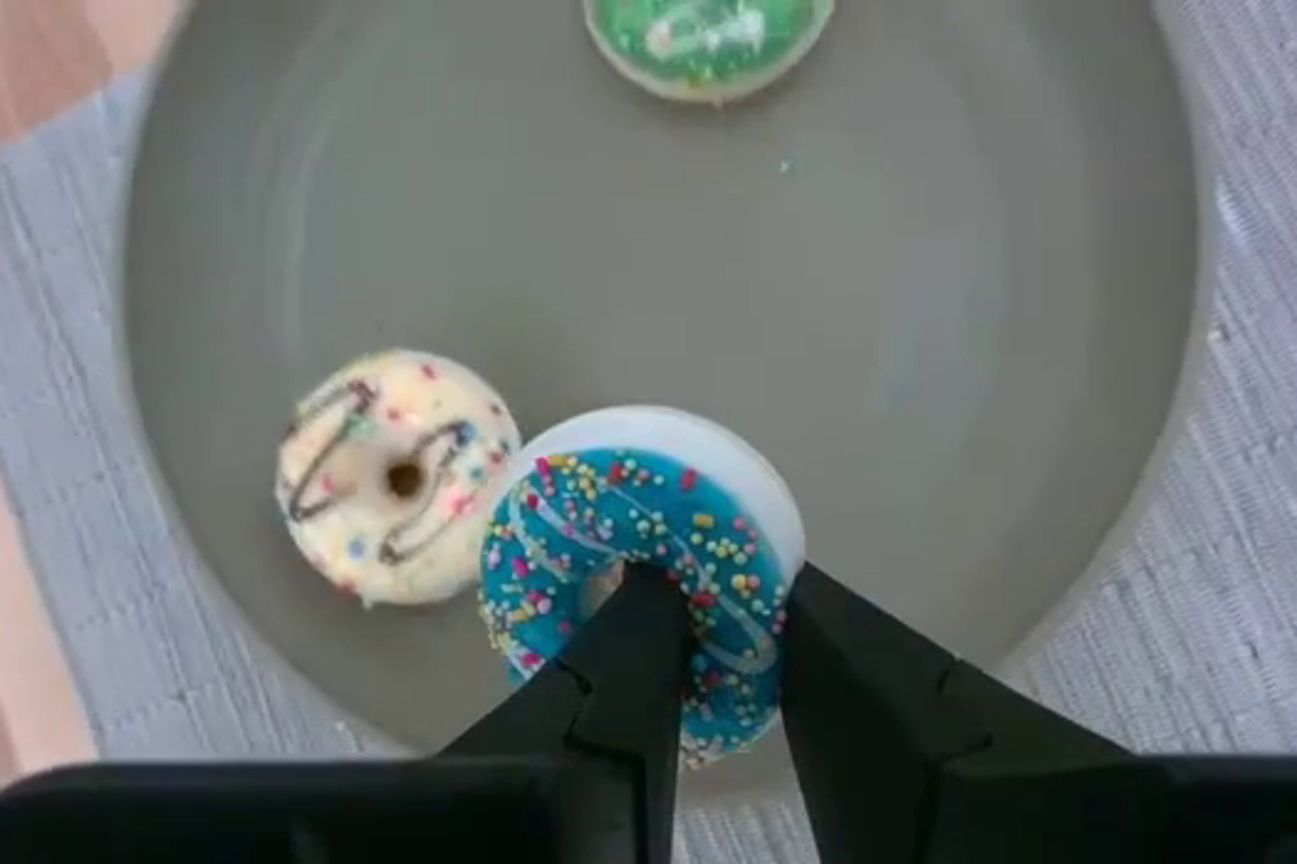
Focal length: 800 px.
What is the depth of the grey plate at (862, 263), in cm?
14.7
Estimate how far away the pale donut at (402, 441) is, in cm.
15.3
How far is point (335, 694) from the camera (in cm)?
15.0
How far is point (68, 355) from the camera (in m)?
0.190
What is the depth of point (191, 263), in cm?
16.1
